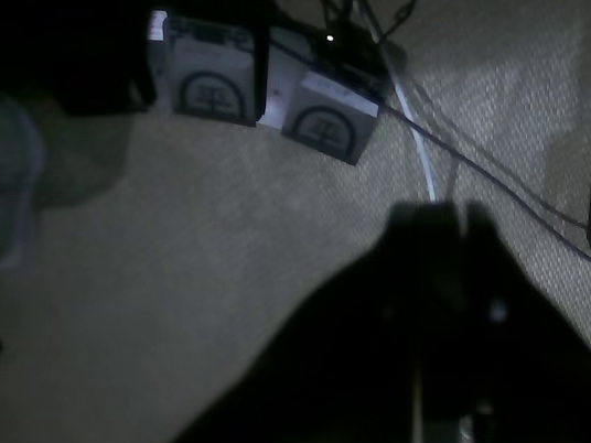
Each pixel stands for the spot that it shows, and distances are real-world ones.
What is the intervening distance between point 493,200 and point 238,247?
0.350m

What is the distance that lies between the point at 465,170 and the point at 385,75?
149 millimetres

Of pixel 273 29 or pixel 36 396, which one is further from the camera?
pixel 36 396

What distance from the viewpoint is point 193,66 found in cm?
66.8

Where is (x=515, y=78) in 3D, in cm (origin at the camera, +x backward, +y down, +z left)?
(-64.7, -16.1, -24.4)

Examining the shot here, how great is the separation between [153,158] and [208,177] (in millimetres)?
70

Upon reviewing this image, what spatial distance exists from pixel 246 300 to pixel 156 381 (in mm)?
241

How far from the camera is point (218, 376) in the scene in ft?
3.202

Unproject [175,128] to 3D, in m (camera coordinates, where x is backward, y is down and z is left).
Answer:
(-0.789, -0.111, 0.137)

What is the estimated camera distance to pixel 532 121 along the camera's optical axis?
26.08 inches

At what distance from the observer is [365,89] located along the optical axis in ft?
2.186

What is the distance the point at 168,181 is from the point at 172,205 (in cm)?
3.6

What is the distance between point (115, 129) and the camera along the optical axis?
80.2cm

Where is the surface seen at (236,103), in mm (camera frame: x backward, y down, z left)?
(-685, -125, 58)

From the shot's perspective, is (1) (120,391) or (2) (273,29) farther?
(1) (120,391)

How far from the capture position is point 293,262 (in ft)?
2.771

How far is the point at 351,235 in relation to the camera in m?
0.796

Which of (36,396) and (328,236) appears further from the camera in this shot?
(36,396)

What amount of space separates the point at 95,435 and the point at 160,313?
32.8cm

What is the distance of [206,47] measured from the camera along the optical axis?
0.656 meters

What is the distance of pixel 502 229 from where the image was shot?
741 millimetres
